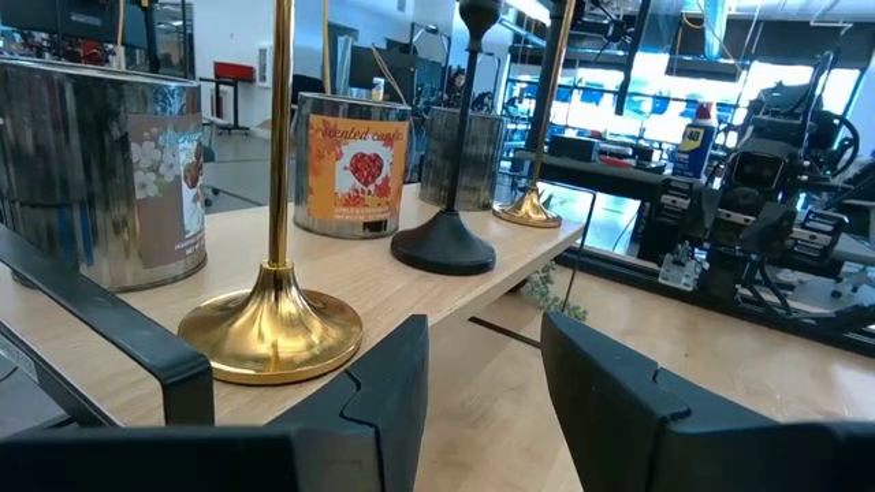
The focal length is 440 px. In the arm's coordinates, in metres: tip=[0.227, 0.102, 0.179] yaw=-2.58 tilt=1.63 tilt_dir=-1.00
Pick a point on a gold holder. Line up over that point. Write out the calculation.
Gold holder: pixel (275, 334)
Spot straight below the gripper: (452, 485)
Offset right in the image ≈ -0.062 m
Offset up in the image ≈ 0.034 m
Image right, in the arm's axes = (cos(yaw), sin(yaw)) = (cos(-2.58), sin(-2.58)) = (-0.846, -0.533)
Image up, in the arm's axes = (-sin(yaw), cos(yaw)) = (0.533, -0.846)
Move = offset right * image right + offset up * image up = -0.062 * (-0.846, -0.533) + 0.034 * (0.533, -0.846) = (0.071, 0.004) m
New position = tip + move = (0.227, 0.102) + (0.071, 0.004) = (0.298, 0.106) m
Distance to move = sqrt(0.071^2 + 0.004^2) = 0.071 m
Lined up before moving (within 0.02 m)? 0.071 >= 0.02, so no
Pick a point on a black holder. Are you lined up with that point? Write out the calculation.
Black holder: pixel (439, 248)
Spot straight below the gripper: (452, 485)
Offset right in the image ≈ -0.008 m
Offset up in the image ≈ 0.155 m
Image right, in the arm's axes = (cos(yaw), sin(yaw)) = (cos(-2.58), sin(-2.58)) = (-0.846, -0.533)
Image up, in the arm's axes = (-sin(yaw), cos(yaw)) = (0.533, -0.846)
Move = offset right * image right + offset up * image up = -0.008 * (-0.846, -0.533) + 0.155 * (0.533, -0.846) = (0.089, -0.127) m
New position = tip + move = (0.227, 0.102) + (0.089, -0.127) = (0.316, -0.025) m
Distance to move = sqrt(0.089^2 + (-0.127)^2) = 0.155 m
Lined up (within 0.02 m)? 0.155 >= 0.02, so no
